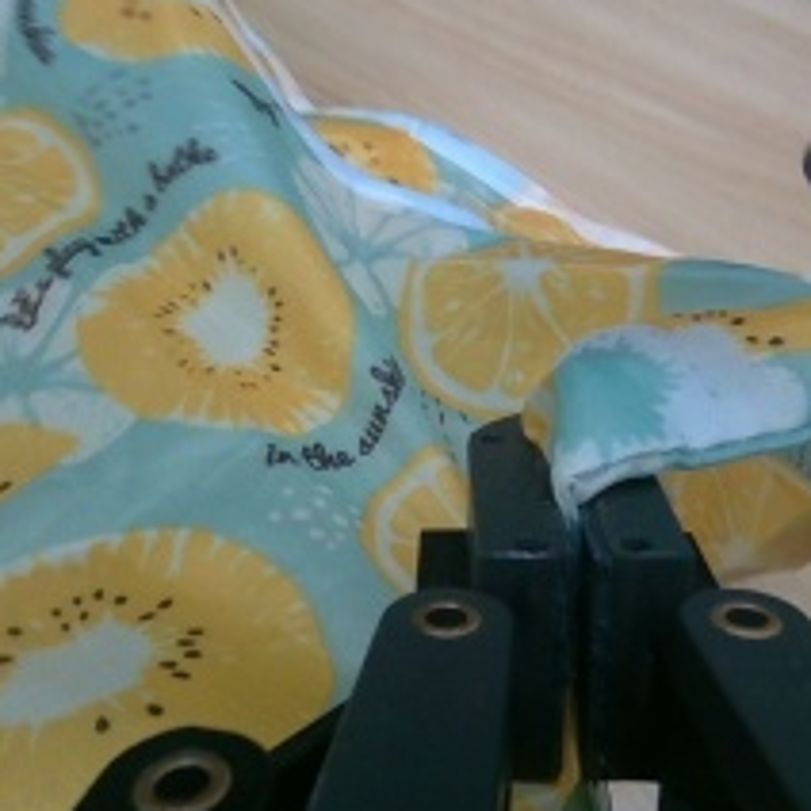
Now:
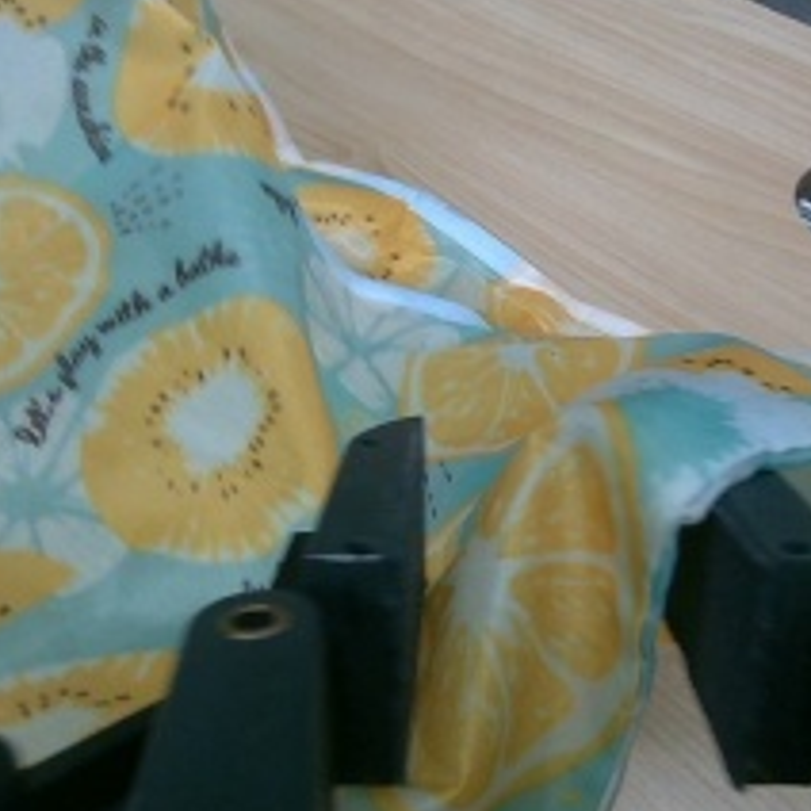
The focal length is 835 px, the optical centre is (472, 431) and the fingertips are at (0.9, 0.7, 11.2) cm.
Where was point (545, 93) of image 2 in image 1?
[550, 54]
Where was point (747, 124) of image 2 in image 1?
[753, 92]
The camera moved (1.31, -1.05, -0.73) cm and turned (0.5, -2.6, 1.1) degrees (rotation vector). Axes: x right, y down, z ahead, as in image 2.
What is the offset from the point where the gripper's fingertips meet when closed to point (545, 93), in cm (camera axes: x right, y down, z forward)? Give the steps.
Match in image 1: (550, 54)
Lens distortion: small
With the camera's turn undone = (550, 54) rotated by (-0.5, 2.6, -1.1) degrees = (581, 59)
Shift in x = 581 - 545 = 36 px
Pixels from centre = 581 - 472 = 109 px
Depth = (focal length · move right - pixels from centre · move ahead) / shift = (835 · 1.31 - 109 · (-0.73)) / 36 = (1093.85 - (-79.57)) / 36 = 1173.42 / 36 = 32.6 cm
Right of the camera = (x - centre x) · depth / focal length = (545 - 472) · 32.6 / 835 = 2.9 cm
Down from the camera = (y - centre y) · depth / focal length = (93 - 431) · 32.6 / 835 = -13.2 cm
Offset = (right, down, depth) - fingertips = (2.9, -13.2, 32.6) - (0.9, 0.7, 11.2) = (2.0, -13.9, 21.4) cm
Between the fingers? no
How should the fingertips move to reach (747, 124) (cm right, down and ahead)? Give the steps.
Match in image 1: (753, 92)
Lens distortion: small
With the camera's turn undone = (753, 92) rotated by (-0.5, 2.6, -1.1) degrees = (788, 89)
Shift in x = 788 - 747 = 41 px
Pixels from centre = 788 - 472 = 316 px
Depth = (focal length · move right - pixels from centre · move ahead) / shift = (835 · 1.31 - 316 · (-0.73)) / 41 = (1093.85 - (-230.68)) / 41 = 1324.53 / 41 = 32.3 cm
Right of the camera = (x - centre x) · depth / focal length = (747 - 472) · 32.3 / 835 = 10.6 cm
Down from the camera = (y - centre y) · depth / focal length = (124 - 431) · 32.3 / 835 = -11.9 cm
Offset = (right, down, depth) - fingertips = (10.6, -11.9, 32.3) - (0.9, 0.7, 11.2) = (9.7, -12.6, 21.1) cm
Between the fingers? no
